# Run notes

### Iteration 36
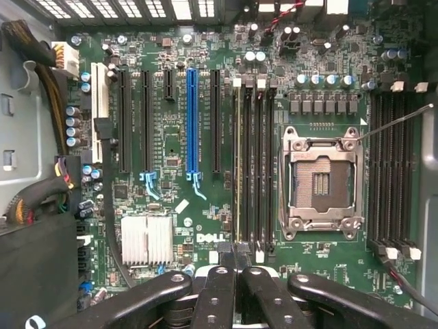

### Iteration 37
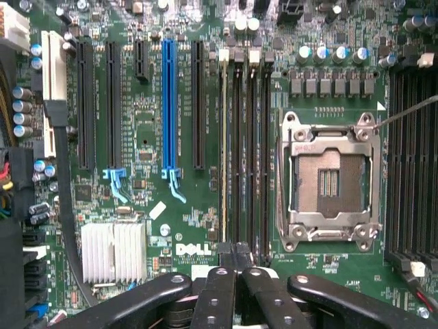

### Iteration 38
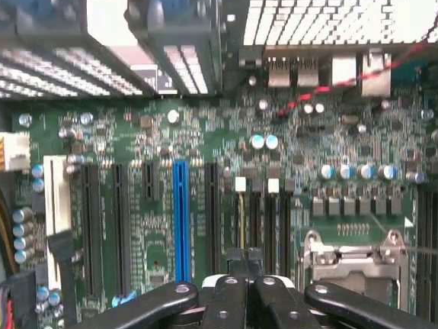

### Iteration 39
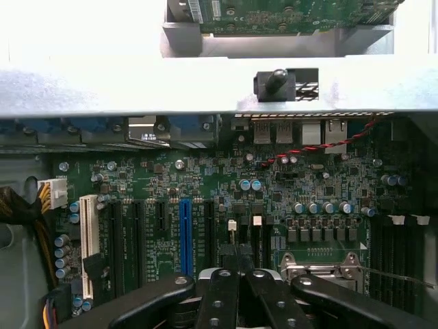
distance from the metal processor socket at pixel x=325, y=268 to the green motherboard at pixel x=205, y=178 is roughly 132 millimeters
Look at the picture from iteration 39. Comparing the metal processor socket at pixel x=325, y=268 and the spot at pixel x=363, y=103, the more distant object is the metal processor socket at pixel x=325, y=268.
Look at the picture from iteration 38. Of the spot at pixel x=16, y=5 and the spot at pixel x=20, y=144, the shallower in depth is the spot at pixel x=16, y=5.
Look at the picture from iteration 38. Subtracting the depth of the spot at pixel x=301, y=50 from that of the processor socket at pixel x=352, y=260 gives 31 millimeters.
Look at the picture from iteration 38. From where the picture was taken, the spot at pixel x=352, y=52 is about 171 millimeters away.
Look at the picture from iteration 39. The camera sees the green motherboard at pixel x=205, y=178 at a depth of 236 millimeters.
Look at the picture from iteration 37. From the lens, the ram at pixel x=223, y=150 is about 199 millimeters away.
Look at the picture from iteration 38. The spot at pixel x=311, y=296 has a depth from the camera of 97 millimeters.
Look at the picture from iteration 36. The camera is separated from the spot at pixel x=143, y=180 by 251 millimeters.
